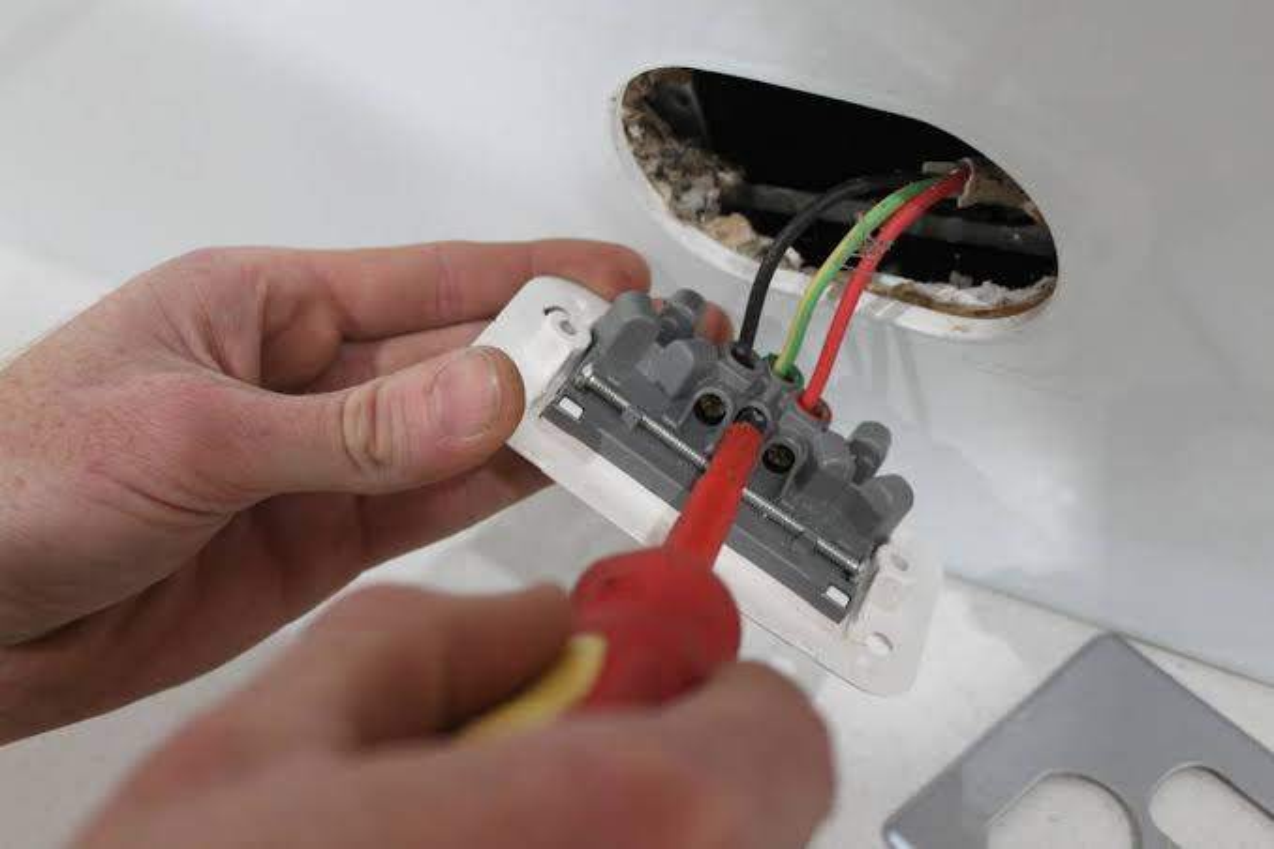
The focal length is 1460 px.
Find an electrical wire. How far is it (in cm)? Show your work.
Position in the image: (867, 278)
Endpoints: (801, 404), (961, 168)
Size in pixels = √((961 - 801)² + (404 - 168)²) = 285 px
Actual size ≈ 7.3 cm
Distance from the camera = focal length × actual size / size in pixels = 1460 × 7.3 / 285 = 37.4 cm
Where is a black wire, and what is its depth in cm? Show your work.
Position in the image: (790, 241)
Endpoints: (735, 354), (874, 175)
Size in pixels = √((874 - 735)² + (354 - 175)²) = 227 px
Actual size ≈ 5.9 cm
Distance from the camera = focal length × actual size / size in pixels = 1460 × 5.9 / 227 = 37.9 cm
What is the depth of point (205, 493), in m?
0.386
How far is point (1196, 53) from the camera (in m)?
0.299
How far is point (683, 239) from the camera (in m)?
0.417
